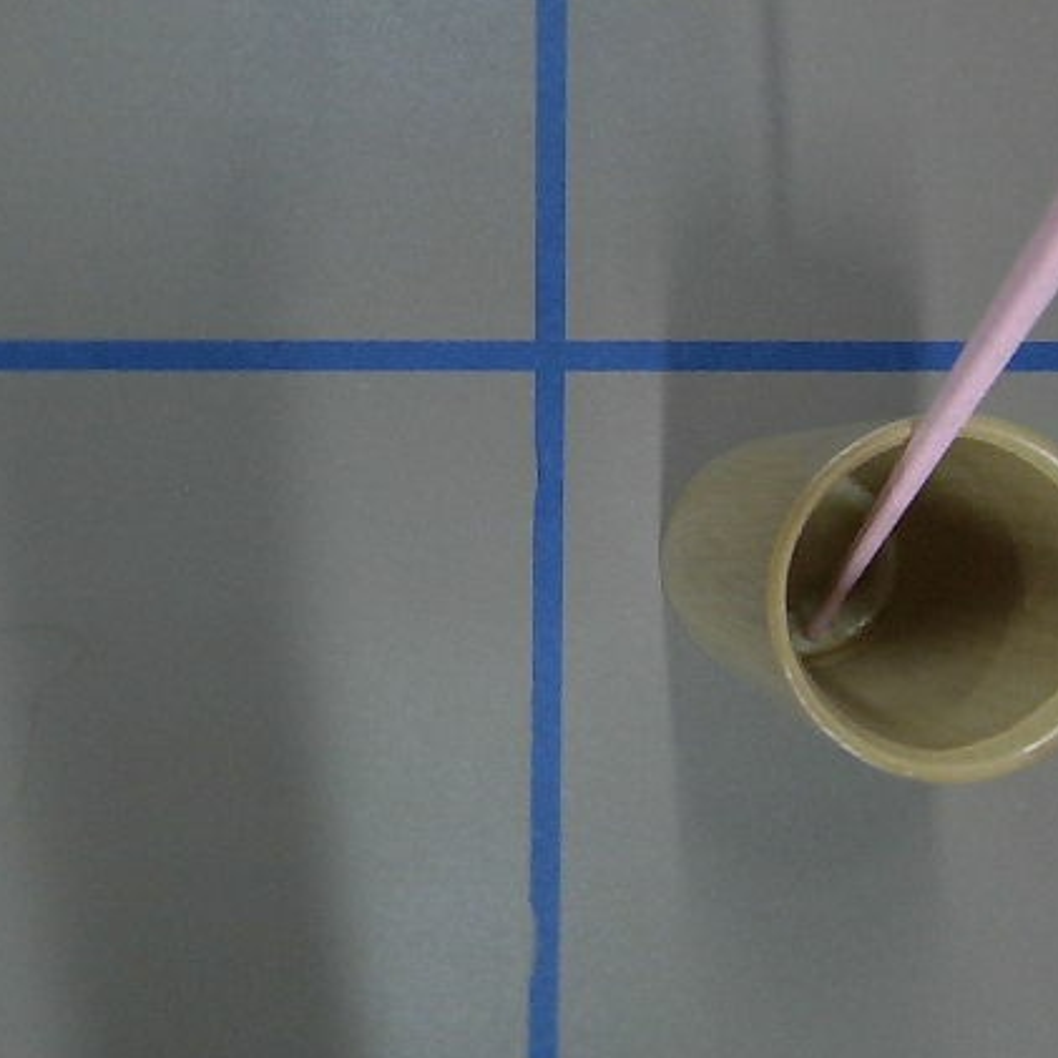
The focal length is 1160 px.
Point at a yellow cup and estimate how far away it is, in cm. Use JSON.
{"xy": [976, 684], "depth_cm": 29.2}
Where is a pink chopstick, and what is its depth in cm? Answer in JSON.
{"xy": [961, 398], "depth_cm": 23.2}
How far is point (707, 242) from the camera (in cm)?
38.4
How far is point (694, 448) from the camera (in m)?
0.384
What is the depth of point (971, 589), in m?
0.325
